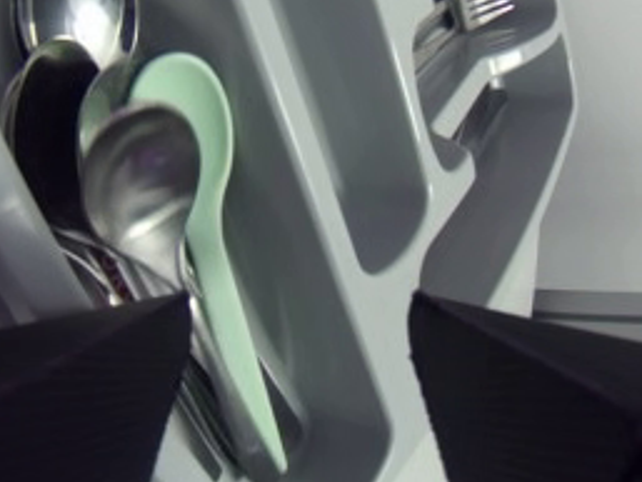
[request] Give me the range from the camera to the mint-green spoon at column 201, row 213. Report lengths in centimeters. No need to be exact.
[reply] I'd estimate 13 cm.
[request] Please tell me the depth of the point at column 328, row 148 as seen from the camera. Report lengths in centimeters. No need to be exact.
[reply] About 18 cm from the camera.
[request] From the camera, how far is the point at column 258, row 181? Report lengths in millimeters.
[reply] 138 mm, roughly.
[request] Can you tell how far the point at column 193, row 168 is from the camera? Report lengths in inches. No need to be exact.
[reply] Estimated at 5 in.
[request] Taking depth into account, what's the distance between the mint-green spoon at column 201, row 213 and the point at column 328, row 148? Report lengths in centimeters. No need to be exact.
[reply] The distance is about 6 cm.
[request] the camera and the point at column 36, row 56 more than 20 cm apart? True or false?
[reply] false
